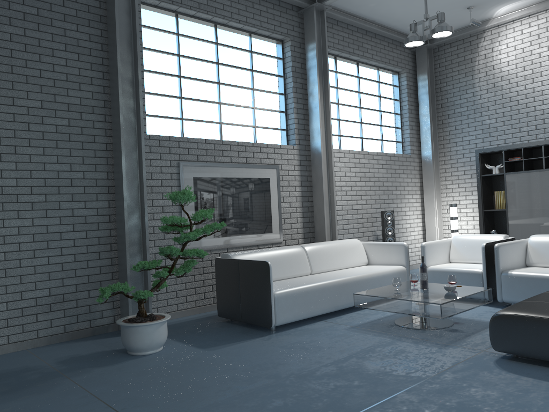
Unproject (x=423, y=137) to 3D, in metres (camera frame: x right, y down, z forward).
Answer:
(2.62, -1.21, 8.36)

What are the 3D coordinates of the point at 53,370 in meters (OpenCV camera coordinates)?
(-1.65, 1.23, 3.55)

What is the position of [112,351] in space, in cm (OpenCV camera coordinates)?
(-136, 122, 401)

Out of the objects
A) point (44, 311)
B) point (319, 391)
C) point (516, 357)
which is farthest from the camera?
point (44, 311)

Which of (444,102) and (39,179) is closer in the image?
(39,179)

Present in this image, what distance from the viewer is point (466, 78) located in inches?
318

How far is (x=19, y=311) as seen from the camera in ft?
13.7

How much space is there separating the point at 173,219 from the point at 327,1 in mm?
4089

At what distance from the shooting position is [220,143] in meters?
5.69

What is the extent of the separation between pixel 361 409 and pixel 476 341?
160cm

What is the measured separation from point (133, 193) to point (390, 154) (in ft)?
15.5

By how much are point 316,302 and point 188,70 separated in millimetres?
3112

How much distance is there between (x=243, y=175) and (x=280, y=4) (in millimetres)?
2470

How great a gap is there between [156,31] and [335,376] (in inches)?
167

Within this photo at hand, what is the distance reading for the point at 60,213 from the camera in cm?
445

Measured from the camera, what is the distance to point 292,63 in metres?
6.55

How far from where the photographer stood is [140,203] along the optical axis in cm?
475

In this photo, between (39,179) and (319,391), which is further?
(39,179)

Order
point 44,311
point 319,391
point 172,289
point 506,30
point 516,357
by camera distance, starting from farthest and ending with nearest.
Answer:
1. point 506,30
2. point 172,289
3. point 44,311
4. point 516,357
5. point 319,391

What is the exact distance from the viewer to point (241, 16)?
599 cm

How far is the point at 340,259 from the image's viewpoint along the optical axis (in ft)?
19.0

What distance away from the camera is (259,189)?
237 inches

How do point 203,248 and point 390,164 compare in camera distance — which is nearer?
point 203,248
